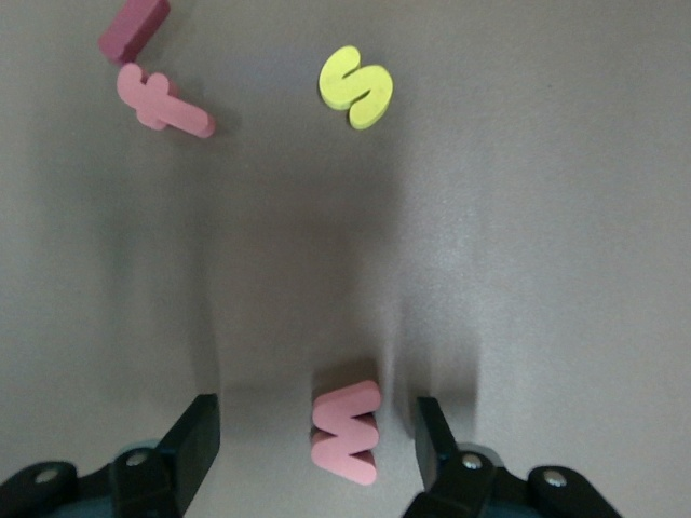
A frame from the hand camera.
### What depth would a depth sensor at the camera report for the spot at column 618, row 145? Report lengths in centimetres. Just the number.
14.8

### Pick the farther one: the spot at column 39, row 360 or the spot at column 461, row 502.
spot at column 39, row 360

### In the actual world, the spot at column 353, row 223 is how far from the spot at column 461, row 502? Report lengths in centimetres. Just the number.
9.1

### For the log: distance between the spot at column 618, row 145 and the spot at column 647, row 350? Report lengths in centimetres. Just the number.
7.7

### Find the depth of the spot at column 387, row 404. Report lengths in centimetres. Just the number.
15.5

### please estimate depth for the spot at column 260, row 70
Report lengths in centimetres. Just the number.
14.4

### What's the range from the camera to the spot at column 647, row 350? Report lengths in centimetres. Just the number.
15.5

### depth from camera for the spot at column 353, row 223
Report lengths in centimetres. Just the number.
14.9

